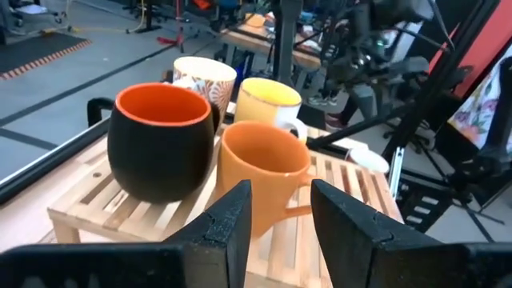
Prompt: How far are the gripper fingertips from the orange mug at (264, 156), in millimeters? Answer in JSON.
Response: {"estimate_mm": 168}

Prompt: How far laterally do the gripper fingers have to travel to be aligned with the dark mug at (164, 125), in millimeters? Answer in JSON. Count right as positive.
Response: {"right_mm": -90}

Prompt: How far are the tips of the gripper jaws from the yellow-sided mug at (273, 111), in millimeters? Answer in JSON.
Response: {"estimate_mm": 230}

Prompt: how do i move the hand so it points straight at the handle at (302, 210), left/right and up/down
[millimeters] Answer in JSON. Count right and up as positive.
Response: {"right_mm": 35, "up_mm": -98}

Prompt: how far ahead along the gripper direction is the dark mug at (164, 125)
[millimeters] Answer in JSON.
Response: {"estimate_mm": 115}

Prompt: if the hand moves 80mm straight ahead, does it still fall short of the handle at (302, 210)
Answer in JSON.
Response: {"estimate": true}

